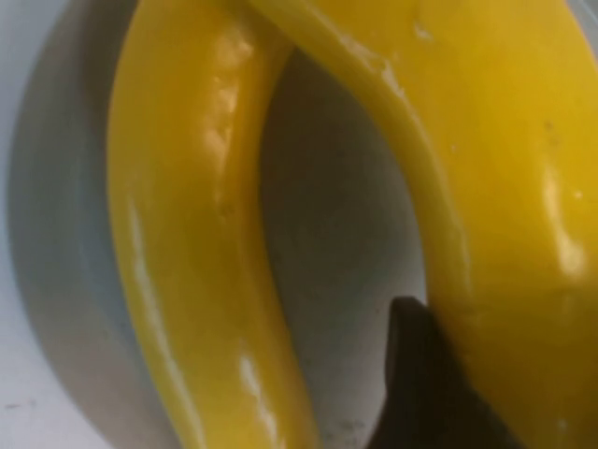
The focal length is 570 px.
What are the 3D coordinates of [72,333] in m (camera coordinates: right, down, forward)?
(-0.067, 0.029, 0.170)

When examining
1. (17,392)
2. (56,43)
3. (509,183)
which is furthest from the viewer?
(17,392)

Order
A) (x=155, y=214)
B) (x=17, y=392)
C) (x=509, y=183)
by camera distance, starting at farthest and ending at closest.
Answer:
(x=17, y=392) → (x=155, y=214) → (x=509, y=183)

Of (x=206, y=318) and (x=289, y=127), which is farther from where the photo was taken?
(x=289, y=127)

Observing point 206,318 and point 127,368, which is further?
point 127,368

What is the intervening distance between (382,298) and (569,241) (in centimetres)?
7.0

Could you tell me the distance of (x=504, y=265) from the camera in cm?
9.7

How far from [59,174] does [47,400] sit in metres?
0.072

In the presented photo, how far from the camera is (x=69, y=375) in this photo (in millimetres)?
175

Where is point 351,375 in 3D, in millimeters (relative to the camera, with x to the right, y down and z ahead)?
(16, 40, 165)

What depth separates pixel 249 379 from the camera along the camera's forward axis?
0.126 metres

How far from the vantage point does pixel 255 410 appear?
0.409 feet

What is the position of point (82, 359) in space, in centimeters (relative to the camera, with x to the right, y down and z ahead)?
(-6.5, 3.7, 17.3)

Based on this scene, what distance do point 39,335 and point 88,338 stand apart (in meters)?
0.015

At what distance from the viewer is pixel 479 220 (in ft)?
0.319

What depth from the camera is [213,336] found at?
0.406 feet

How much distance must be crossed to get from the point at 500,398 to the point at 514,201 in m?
0.034

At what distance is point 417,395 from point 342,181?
82mm

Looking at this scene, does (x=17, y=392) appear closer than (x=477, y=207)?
No

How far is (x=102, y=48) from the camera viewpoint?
0.488 feet

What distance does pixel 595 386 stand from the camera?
0.313 feet

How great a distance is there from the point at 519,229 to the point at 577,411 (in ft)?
0.106

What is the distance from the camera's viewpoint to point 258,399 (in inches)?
4.93
